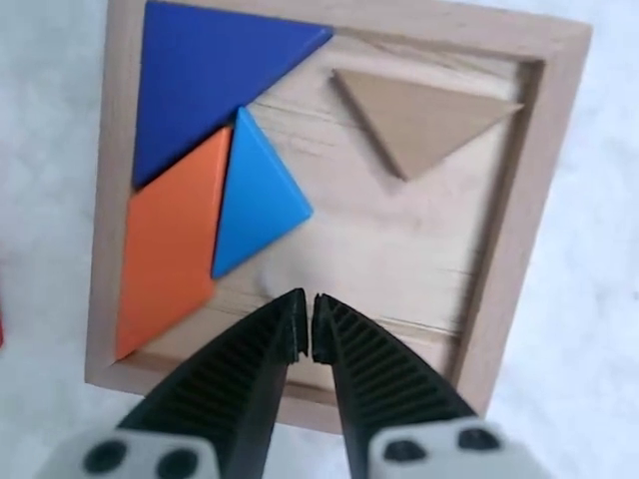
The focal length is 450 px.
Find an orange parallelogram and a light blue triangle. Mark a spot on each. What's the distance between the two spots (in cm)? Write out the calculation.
Orange parallelogram: pixel (171, 250), depth ≈ 13.3 cm
Light blue triangle: pixel (255, 200), depth ≈ 12.8 cm
Offset in the image plane ≈ 3.0 cm
Depth offset = 13.3 - 12.8 = 0.5 cm
Straight-line distance = sqrt(offset in the image plane^2 + depth offset^2) = sqrt(3.0^2 + 0.5^2) = 3.0 cm
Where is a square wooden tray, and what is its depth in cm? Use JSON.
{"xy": [524, 230], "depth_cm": 12.8}
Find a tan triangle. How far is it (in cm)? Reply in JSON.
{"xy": [419, 114], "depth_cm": 12.4}
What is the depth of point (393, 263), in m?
0.134
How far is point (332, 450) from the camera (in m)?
0.146
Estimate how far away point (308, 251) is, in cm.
13.4
